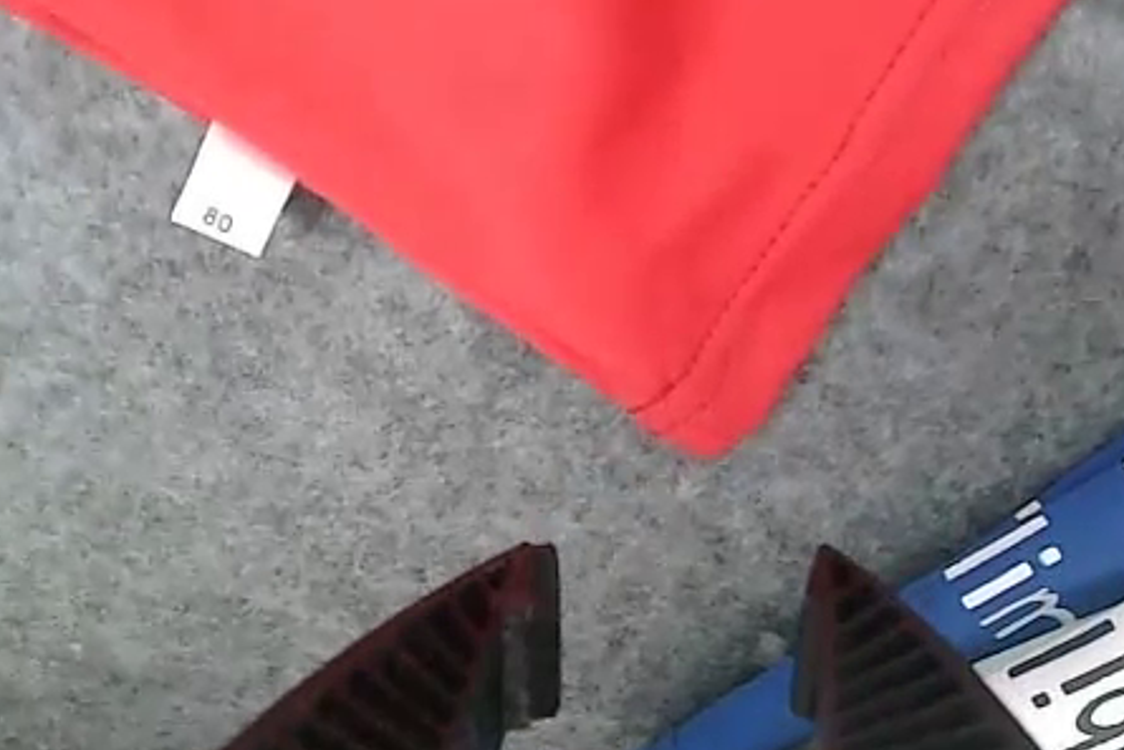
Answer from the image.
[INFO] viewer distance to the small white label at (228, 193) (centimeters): 18.3
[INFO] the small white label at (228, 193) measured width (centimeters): 1.5
